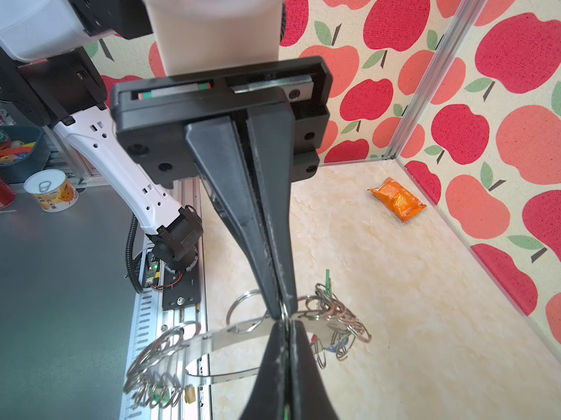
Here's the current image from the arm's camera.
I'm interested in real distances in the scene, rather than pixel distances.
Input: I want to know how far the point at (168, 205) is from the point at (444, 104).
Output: Approximately 81.1 cm.
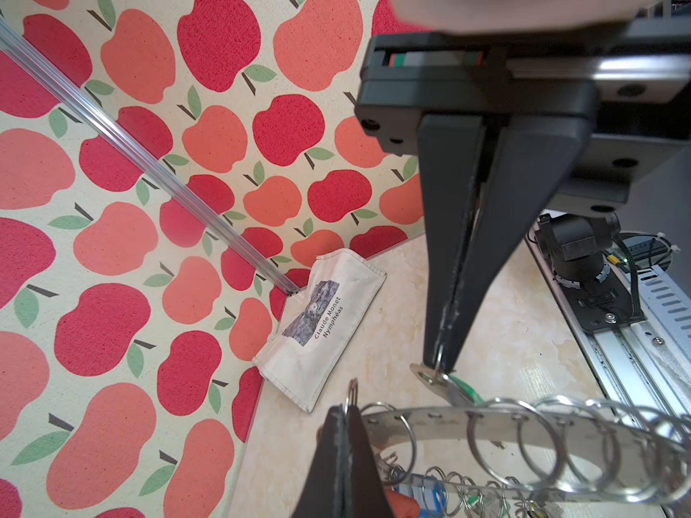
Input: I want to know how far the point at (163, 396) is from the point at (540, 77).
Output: Approximately 79.1 cm.
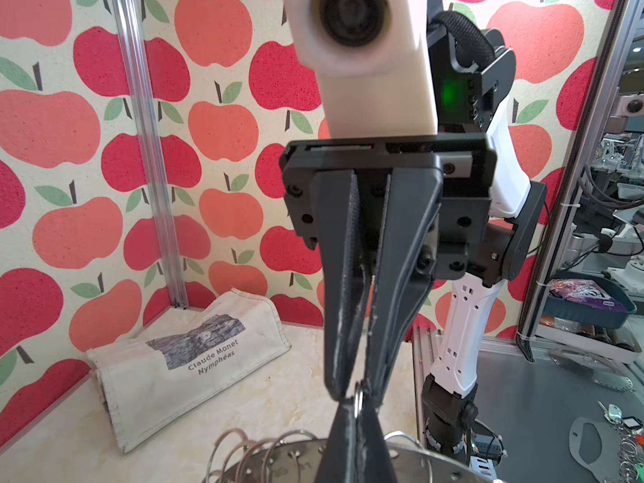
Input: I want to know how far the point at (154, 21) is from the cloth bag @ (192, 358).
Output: Approximately 71.8 cm.
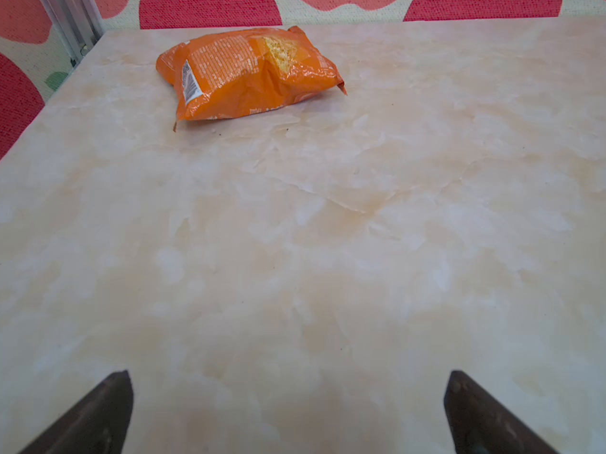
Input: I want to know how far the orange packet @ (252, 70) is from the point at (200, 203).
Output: Approximately 9.6 cm.
